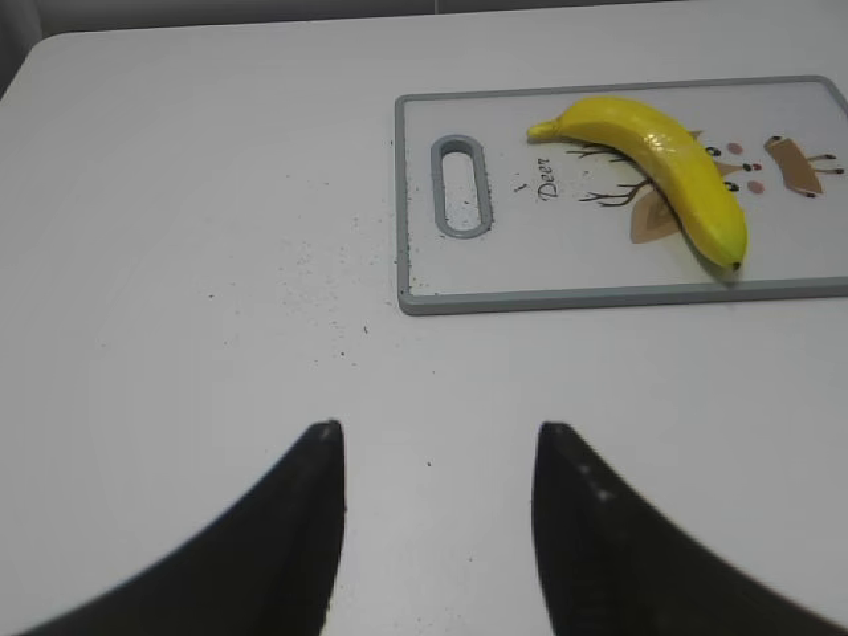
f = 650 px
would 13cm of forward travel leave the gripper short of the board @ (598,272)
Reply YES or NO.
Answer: YES
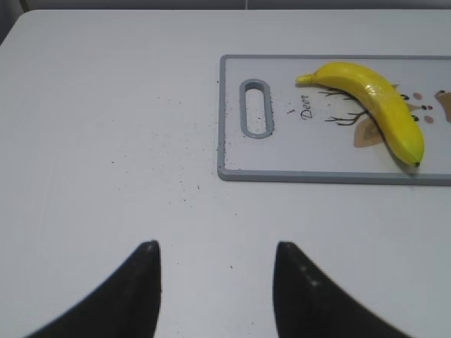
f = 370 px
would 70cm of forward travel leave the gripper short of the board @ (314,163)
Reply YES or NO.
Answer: NO
